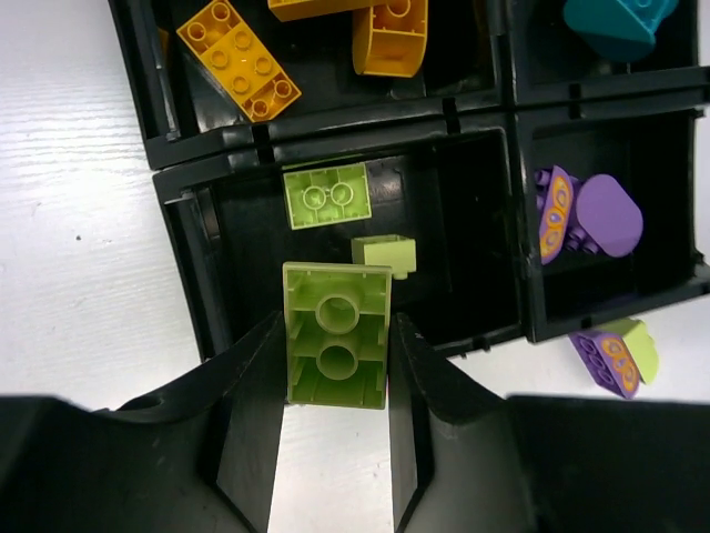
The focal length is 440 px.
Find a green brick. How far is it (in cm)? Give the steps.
Location: (336, 304)
Endpoints: (332, 404), (337, 264)
Span in the image = √((337 - 332)² + (404 - 264)²) = 140 px
Real span ≈ 4.4 cm
Distance = focal length × real span / span in the image = 440 × 4.4 / 140 = 13.8 cm
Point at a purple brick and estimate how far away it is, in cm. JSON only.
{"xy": [605, 354], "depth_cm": 30.6}
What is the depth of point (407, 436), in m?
0.087
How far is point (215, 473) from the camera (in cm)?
7.1
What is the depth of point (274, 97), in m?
0.238
